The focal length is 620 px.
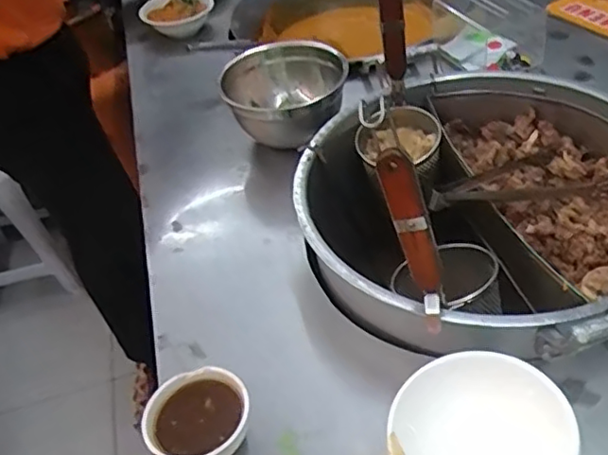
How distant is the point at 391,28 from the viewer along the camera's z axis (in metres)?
0.811

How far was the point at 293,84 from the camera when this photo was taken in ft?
3.287

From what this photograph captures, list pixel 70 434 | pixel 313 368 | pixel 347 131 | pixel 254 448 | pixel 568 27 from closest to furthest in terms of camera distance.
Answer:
pixel 254 448 → pixel 313 368 → pixel 347 131 → pixel 568 27 → pixel 70 434

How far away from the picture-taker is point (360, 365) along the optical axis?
663mm

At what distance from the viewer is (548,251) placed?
29.85 inches

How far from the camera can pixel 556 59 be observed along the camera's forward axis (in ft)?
3.334

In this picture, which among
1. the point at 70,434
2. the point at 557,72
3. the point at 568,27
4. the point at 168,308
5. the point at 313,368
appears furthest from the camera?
the point at 70,434

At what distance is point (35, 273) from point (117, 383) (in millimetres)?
471

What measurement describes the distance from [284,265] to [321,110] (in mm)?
235

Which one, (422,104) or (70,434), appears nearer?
(422,104)

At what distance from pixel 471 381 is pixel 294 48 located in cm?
62.7

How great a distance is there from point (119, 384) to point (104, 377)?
53mm

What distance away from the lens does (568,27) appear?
3.578 feet

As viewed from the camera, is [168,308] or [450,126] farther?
[450,126]

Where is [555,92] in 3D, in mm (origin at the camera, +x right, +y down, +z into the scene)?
(373, -201, 890)

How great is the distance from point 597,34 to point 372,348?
29.98 inches

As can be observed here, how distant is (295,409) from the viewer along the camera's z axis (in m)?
0.637

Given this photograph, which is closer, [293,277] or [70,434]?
[293,277]

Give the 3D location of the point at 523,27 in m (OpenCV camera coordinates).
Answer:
(0.378, -0.343, 1.042)

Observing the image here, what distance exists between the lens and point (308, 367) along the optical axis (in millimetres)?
677

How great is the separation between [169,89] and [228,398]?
2.106 feet

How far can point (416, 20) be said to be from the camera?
1.328 m

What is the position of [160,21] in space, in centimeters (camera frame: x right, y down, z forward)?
(-27.5, -39.9, 125.2)
